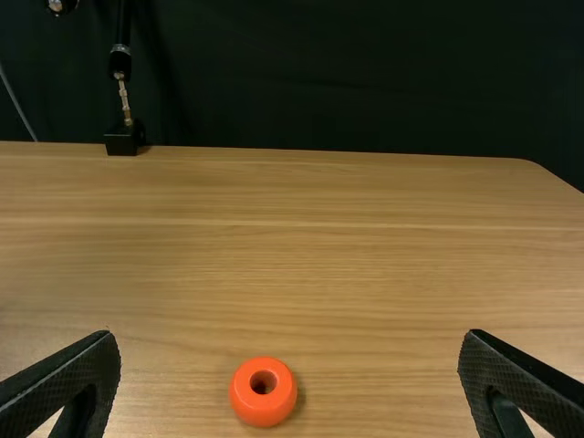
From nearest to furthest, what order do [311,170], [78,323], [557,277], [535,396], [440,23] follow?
[535,396] → [78,323] → [557,277] → [311,170] → [440,23]

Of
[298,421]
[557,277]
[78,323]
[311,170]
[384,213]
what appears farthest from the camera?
[311,170]

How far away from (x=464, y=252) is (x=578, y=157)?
518mm

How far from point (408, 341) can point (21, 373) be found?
0.268 metres

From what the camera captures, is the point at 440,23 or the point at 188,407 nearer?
the point at 188,407

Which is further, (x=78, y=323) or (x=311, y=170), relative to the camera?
(x=311, y=170)

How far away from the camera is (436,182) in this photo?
0.531 m

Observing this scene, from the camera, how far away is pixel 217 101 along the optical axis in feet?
2.156

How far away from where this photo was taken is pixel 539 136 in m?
0.675

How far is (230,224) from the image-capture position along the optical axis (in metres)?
0.409

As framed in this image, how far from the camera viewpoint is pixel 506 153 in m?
0.695

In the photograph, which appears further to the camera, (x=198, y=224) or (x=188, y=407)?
(x=198, y=224)

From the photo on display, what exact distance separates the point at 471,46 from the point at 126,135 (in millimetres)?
591

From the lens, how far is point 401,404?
9.33 inches

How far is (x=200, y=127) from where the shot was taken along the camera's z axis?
681mm

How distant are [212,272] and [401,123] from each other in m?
0.497

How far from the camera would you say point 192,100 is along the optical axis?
0.657m

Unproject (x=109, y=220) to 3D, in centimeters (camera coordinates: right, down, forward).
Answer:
(-20.5, 0.0, 40.8)

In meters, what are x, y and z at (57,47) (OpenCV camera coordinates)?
(-0.390, -0.296, 0.599)

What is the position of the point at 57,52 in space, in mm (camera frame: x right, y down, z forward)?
(-394, -290, 602)

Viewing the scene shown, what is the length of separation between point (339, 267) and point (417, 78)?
1.458 ft

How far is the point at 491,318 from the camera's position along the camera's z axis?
12.03 inches

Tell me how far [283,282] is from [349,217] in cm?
14.4
